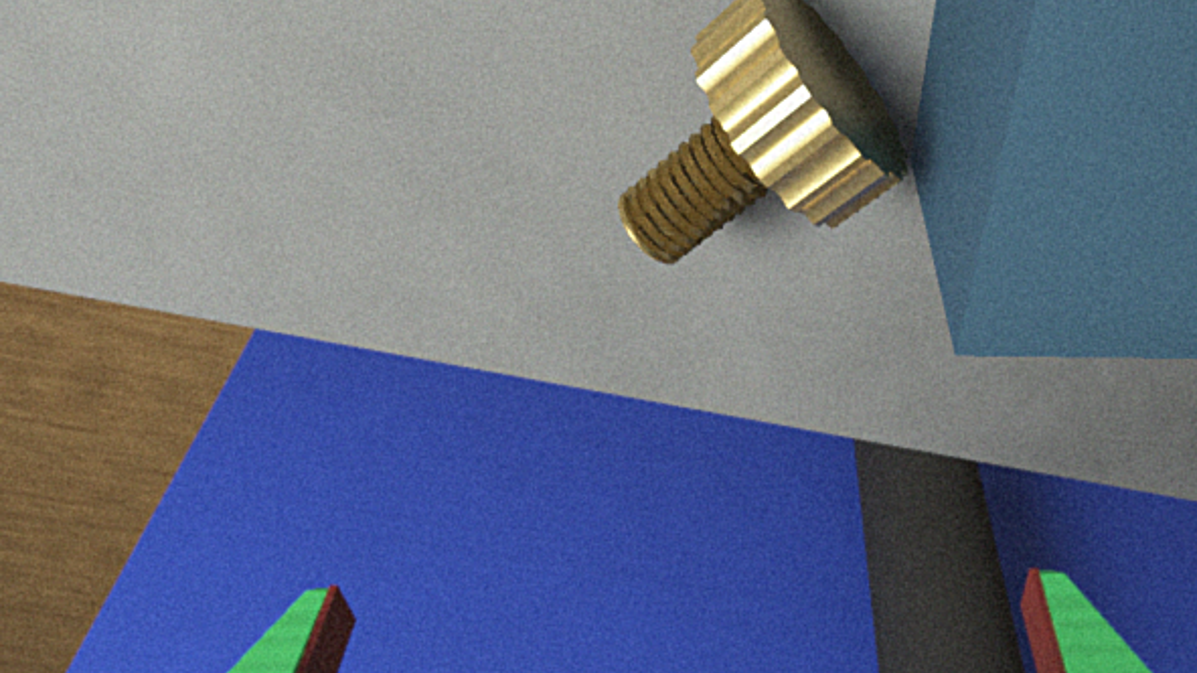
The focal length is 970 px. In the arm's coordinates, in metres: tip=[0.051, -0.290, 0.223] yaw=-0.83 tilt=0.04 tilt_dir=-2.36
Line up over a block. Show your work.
Block: pixel (1167, 84)
Where the gripper would land: (709, 74)
Gap right in the picture ≈ 0.072 m
Gap up in the picture ≈ 0.029 m
Picture right, in the arm's axes = (cos(yaw), sin(yaw)) = (cos(-0.83), sin(-0.83)) = (0.675, -0.738)
Picture up, in the arm's axes = (-sin(yaw), cos(yaw)) = (0.738, 0.675)
Move = gap right × picture right + gap up × picture up = 0.072 × (0.675, -0.738) + 0.029 × (0.738, 0.675) = (0.070, -0.034) m
New position = tip + move = (0.051, -0.290) + (0.070, -0.034) = (0.121, -0.324) m
Length of the move = √(0.070² + (-0.034)²) = 0.078 m
Lined up before the move (within 0.02 m)? 0.078 ≥ 0.02, so no
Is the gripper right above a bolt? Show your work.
Bolt: pixel (774, 122)
Where the gripper would land: (709, 74)
Gap right in the picture ≈ 0.014 m
Gap up in the picture ≈ 0.012 m, after correcting for the viewing angle (in raw pixels, the point is below the landing spot)
Picture right, in the arm's axes = (cos(yaw), sin(yaw)) = (cos(-0.83), sin(-0.83)) = (0.675, -0.738)
Picture up, in the arm's axes = (-sin(yaw), cos(yaw)) = (0.738, 0.675)
Move = gap right × picture right + gap up × picture up = 0.014 × (0.675, -0.738) + 0.012 × (0.738, 0.675) = (0.018, -0.002) m
New position = tip + move = (0.051, -0.290) + (0.018, -0.002) = (0.069, -0.292) m
Length of the move = √(0.018² + (-0.002)²) = 0.018 m
Lined up (within 0.02 m)? 0.018 < 0.02, so yes
